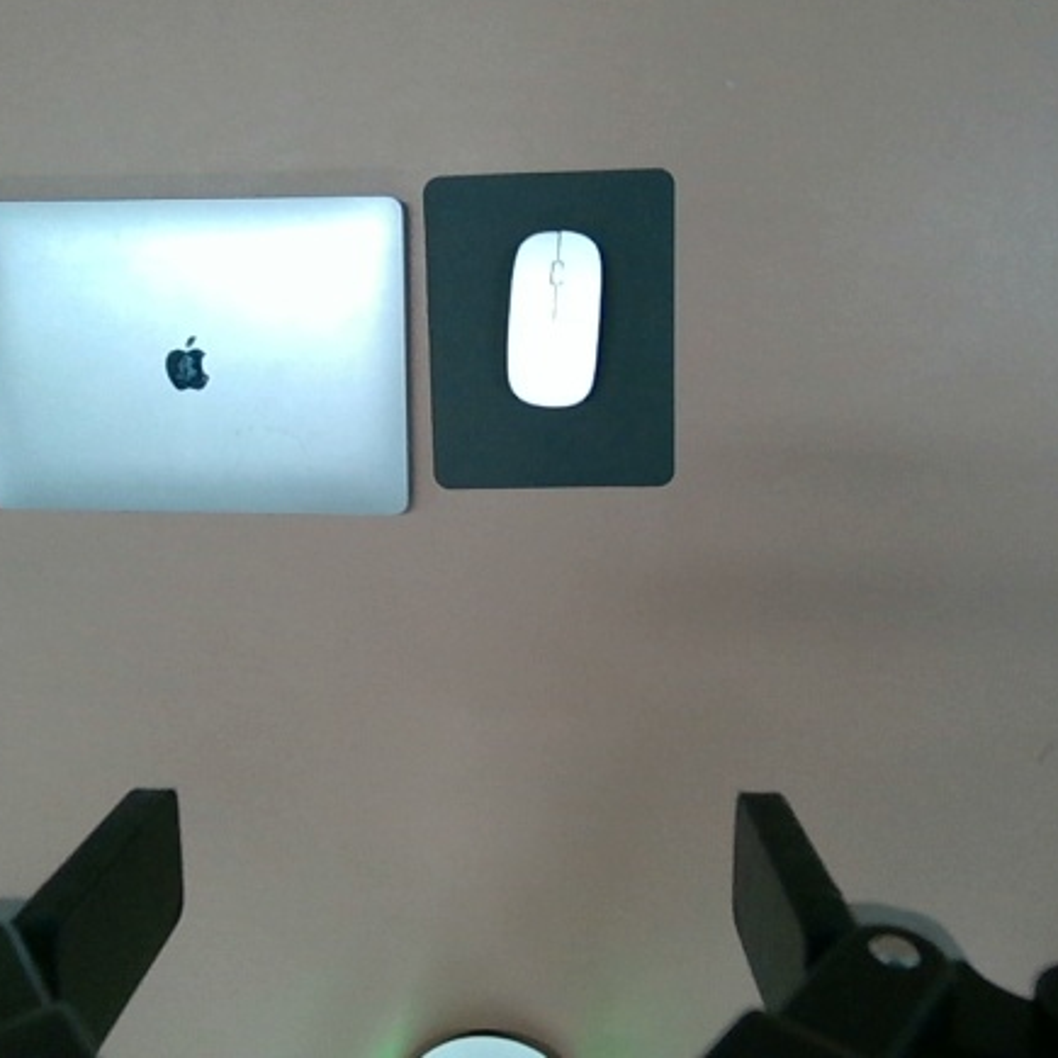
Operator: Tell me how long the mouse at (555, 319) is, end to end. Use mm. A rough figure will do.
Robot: 114
